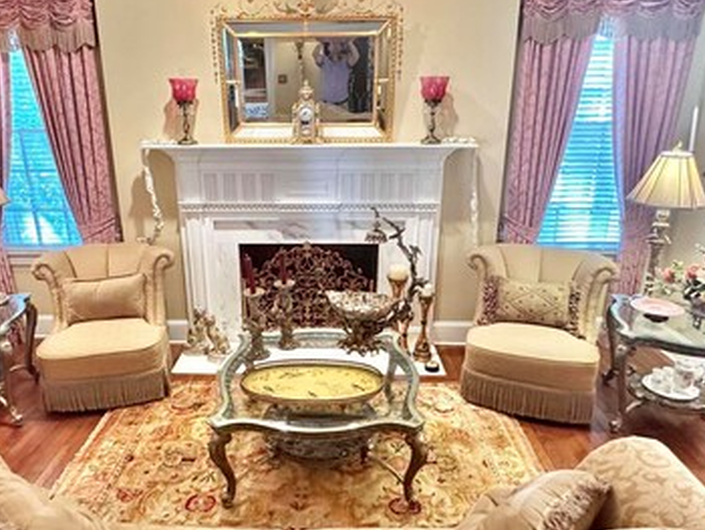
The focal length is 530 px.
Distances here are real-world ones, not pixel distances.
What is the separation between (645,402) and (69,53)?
13.9 feet

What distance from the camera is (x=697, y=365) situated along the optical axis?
139 inches

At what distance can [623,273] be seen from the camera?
13.4 ft

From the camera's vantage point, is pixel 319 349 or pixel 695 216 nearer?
pixel 319 349

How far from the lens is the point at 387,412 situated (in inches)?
96.6

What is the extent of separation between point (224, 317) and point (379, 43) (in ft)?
7.38

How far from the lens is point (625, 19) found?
11.8ft

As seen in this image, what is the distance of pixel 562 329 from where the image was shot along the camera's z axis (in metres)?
3.41

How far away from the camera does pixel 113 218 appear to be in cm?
380

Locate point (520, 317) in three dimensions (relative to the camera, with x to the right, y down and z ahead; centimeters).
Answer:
(104, 33, 345)

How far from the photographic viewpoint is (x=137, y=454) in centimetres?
279

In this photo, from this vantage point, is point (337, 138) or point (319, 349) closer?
point (319, 349)

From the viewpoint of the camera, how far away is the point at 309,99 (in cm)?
359

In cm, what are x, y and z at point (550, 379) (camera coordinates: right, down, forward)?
(111, 65, 312)

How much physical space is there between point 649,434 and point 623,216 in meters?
1.58

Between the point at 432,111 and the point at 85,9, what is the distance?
240 cm

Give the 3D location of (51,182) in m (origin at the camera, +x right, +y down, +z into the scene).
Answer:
(-2.31, -0.63, 3.88)

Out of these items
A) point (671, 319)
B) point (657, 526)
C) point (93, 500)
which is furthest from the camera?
point (671, 319)

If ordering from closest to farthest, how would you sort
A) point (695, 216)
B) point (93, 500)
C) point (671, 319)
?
point (93, 500) < point (671, 319) < point (695, 216)

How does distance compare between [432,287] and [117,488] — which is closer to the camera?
[117,488]

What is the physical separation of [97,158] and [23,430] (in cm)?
184

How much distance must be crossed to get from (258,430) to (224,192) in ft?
6.41

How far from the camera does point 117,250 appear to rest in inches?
140
